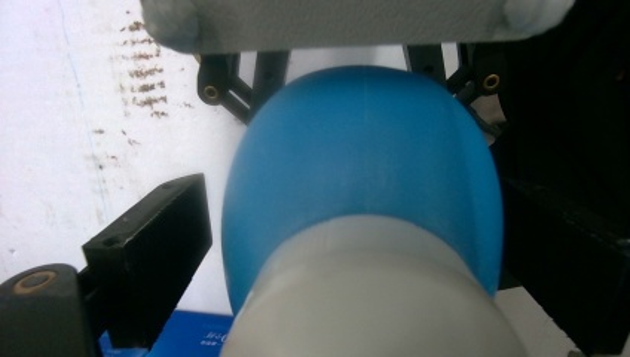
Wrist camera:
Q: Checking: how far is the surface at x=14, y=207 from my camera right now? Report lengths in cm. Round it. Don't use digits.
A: Thirty-one centimetres.
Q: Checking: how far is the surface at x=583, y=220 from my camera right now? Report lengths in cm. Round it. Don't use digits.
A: Seven centimetres.
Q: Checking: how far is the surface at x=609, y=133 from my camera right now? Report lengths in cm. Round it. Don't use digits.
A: Thirty centimetres.
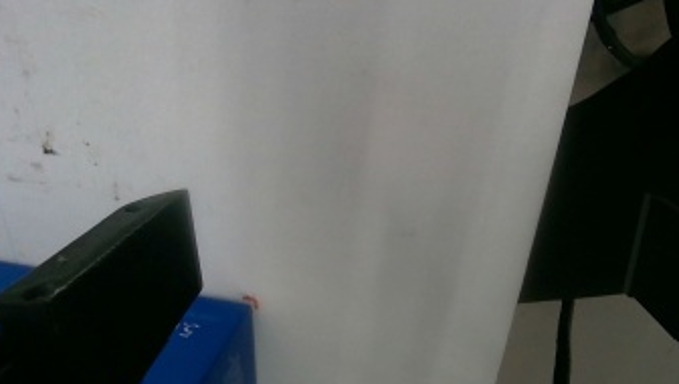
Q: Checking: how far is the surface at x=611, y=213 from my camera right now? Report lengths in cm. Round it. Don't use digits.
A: Thirty-two centimetres.
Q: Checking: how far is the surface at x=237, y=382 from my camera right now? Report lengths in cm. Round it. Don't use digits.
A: Twenty-five centimetres.
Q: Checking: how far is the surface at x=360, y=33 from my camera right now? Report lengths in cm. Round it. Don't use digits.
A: Nineteen centimetres.
